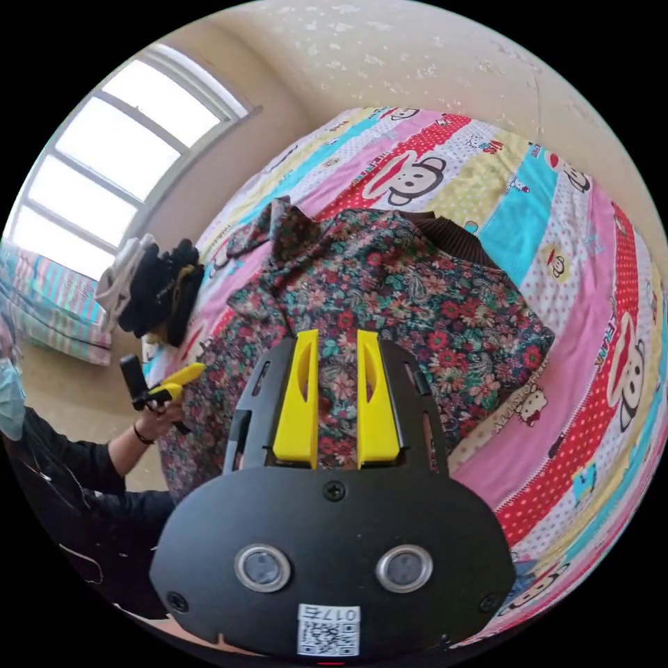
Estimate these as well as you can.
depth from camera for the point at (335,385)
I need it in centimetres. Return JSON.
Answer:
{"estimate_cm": 29.7}
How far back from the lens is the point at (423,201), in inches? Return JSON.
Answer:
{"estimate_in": 12.6}
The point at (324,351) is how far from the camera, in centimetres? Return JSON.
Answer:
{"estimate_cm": 31.1}
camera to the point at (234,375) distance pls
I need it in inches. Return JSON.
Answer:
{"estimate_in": 15.4}
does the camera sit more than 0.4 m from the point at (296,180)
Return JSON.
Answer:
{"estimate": true}
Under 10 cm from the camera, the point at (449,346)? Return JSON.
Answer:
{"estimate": false}
